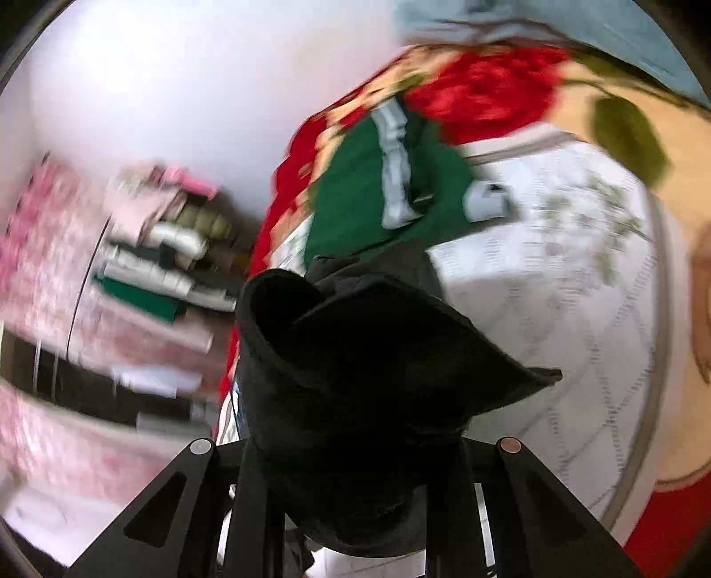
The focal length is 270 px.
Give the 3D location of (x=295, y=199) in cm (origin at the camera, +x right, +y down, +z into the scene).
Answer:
(-17.7, -25.0, 70.0)

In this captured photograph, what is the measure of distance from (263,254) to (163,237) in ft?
2.474

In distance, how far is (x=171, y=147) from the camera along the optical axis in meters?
1.098

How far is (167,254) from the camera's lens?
1.091 m

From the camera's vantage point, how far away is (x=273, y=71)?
0.791 m

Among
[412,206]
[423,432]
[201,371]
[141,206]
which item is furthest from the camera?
[201,371]

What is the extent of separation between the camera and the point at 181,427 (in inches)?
55.58

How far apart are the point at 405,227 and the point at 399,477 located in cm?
25.9

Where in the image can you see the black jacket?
(369,369)

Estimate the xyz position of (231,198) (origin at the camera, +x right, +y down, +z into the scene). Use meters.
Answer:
(-0.853, -0.613, 1.587)

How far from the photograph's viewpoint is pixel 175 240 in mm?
1069

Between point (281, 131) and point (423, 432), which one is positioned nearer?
point (423, 432)

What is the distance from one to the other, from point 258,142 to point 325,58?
580mm

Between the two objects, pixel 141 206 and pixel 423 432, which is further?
pixel 141 206

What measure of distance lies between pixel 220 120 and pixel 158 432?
76.36 inches

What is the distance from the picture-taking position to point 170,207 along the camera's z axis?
1.134 meters

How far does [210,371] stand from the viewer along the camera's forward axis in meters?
1.548

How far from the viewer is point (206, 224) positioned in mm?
1303
